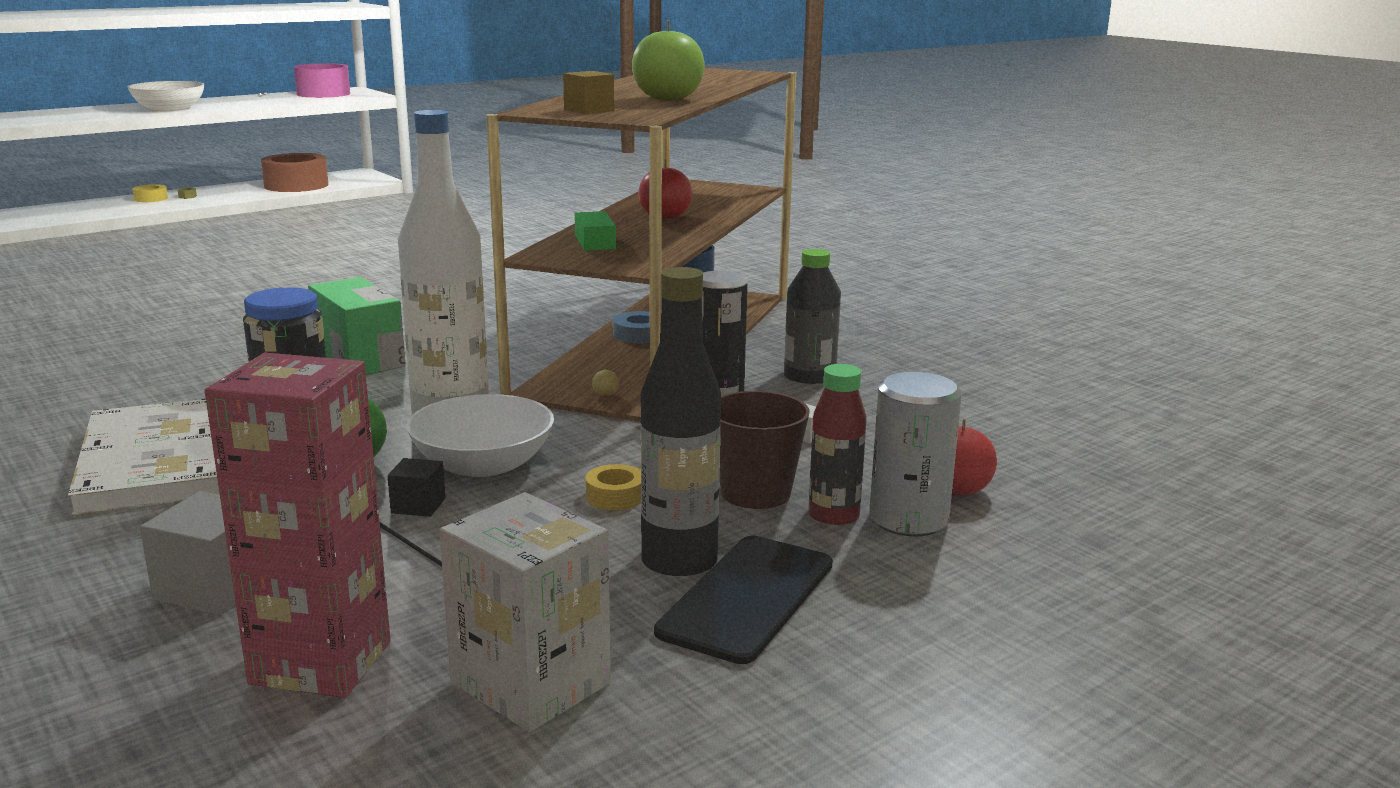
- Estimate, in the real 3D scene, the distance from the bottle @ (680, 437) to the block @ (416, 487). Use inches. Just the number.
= 10.0
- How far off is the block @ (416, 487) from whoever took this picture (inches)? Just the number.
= 39.3
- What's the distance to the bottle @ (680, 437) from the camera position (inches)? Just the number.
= 34.6
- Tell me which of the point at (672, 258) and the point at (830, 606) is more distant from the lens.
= point at (672, 258)
